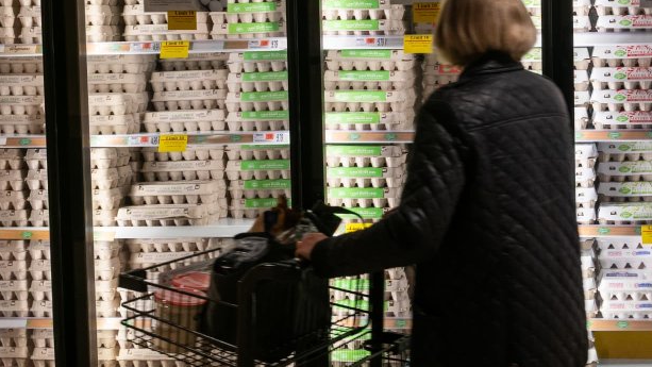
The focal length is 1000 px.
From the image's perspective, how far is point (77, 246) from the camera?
3.60m

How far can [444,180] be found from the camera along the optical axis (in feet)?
6.29

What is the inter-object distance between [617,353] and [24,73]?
99.1 inches

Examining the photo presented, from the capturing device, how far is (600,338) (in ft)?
12.6

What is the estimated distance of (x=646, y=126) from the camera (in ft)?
12.2

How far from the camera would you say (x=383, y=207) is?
3.76m

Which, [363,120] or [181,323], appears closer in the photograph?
[181,323]

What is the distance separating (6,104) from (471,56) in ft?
7.58

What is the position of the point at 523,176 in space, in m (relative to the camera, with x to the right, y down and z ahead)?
(0.40, -0.01, 2.01)

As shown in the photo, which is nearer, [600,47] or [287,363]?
[287,363]

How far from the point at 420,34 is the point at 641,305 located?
1303mm

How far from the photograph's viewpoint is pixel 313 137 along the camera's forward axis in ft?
11.3

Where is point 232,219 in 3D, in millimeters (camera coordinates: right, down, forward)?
(-362, 140, 3887)

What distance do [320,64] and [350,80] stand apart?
324mm

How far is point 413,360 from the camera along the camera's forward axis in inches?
82.1

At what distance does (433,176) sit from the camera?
6.29ft

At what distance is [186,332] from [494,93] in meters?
0.81

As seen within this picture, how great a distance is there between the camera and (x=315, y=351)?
207 cm

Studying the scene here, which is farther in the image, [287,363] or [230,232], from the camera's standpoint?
[230,232]

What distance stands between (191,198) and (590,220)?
59.1 inches

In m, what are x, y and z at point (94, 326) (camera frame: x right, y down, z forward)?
(-0.85, 0.52, 3.70)
